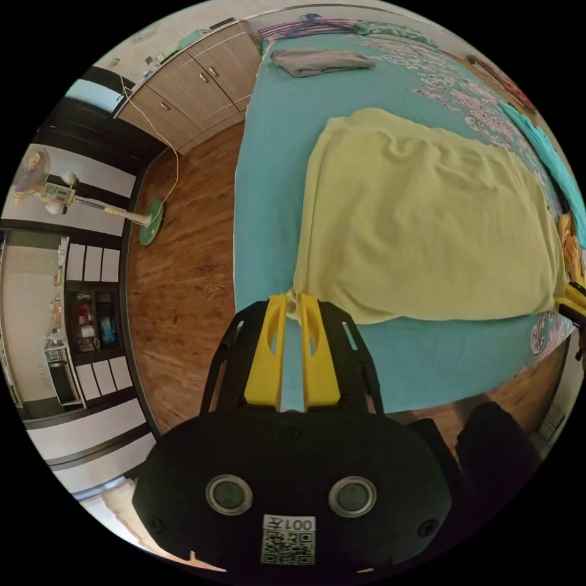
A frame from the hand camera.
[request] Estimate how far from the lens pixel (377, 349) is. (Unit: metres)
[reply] I'd estimate 0.165 m.
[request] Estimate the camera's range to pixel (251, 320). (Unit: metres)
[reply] Roughly 0.097 m from the viewpoint.
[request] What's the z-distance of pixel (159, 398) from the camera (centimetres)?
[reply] 112.2 cm, roughly.
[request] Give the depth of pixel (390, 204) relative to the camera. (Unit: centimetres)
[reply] Maybe 15.1 cm.
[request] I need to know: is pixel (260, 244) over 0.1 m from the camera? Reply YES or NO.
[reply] YES
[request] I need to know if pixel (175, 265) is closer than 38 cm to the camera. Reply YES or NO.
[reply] NO
